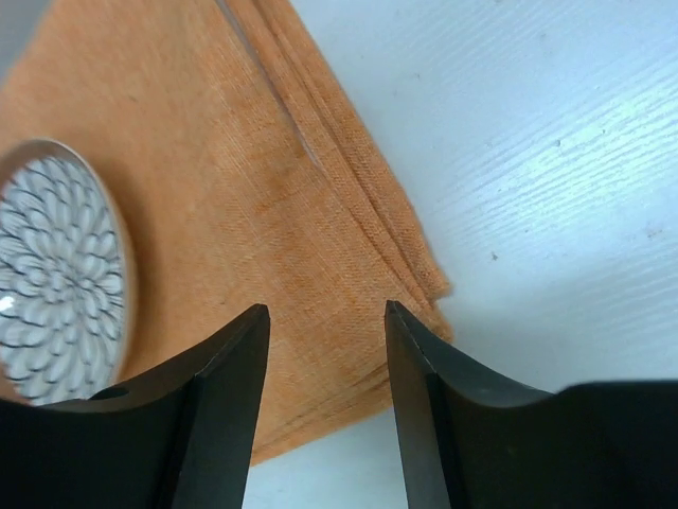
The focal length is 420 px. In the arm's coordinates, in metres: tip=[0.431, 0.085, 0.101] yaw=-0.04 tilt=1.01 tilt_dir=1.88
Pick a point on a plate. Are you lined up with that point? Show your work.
Plate: pixel (58, 281)
Where the gripper would land, going straight down: (376, 304)
Error right in the image ≈ -0.274 m
Error up in the image ≈ 0.012 m
Image right, in the arm's axes = (cos(yaw), sin(yaw)) = (cos(-0.04), sin(-0.04)) = (0.999, -0.040)
Image up, in the arm's axes = (-sin(yaw), cos(yaw)) = (0.040, 0.999)
Move = error right × image right + error up × image up = -0.274 × (0.999, -0.040) + 0.012 × (0.040, 0.999) = (-0.273, 0.023) m
New position = tip + move = (0.431, 0.085) + (-0.273, 0.023) = (0.158, 0.108) m
Length of the move = √((-0.273)² + 0.023²) = 0.274 m
Lined up (within 0.02 m)? 0.274 ≥ 0.02, so no
